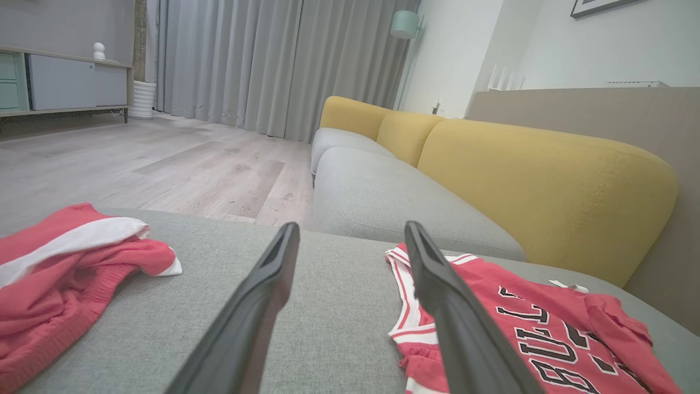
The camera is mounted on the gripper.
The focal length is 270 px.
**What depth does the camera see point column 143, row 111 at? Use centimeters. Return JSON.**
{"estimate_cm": 262.7}

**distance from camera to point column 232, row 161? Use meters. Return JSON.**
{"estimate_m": 2.006}

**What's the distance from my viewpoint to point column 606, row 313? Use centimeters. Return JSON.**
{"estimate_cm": 32.0}

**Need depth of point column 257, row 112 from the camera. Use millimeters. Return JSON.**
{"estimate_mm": 3430}

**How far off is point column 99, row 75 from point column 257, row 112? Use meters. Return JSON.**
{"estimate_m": 1.683}

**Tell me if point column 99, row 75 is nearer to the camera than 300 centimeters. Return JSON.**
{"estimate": true}

